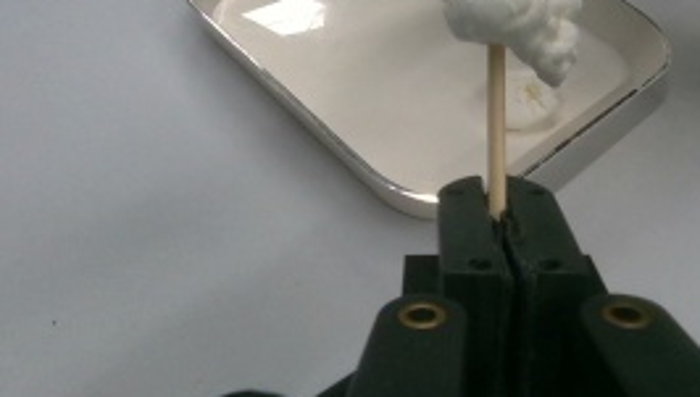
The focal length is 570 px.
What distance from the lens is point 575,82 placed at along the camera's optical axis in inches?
8.62

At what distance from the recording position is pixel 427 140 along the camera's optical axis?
0.195 meters

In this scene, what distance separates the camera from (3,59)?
8.20 inches

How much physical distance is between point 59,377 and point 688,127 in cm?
22.4

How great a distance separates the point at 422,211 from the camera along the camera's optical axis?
16.8 centimetres

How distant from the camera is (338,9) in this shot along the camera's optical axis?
0.775 ft

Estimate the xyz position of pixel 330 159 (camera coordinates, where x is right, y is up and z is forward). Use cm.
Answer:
(-0.6, 1.3, 19.0)

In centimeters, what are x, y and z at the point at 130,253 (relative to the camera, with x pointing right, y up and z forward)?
(-5.9, -1.5, 16.5)

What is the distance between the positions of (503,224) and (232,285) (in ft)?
0.299

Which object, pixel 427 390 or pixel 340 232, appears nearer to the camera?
pixel 427 390

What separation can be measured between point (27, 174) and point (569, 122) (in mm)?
178

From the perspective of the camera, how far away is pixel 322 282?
16.2 centimetres

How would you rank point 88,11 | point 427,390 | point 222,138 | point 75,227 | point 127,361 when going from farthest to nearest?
point 88,11
point 222,138
point 75,227
point 127,361
point 427,390

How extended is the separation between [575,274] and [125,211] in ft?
0.449

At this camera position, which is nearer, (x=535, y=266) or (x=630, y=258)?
(x=535, y=266)

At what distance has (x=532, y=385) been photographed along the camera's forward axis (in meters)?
0.074

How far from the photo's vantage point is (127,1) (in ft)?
0.764
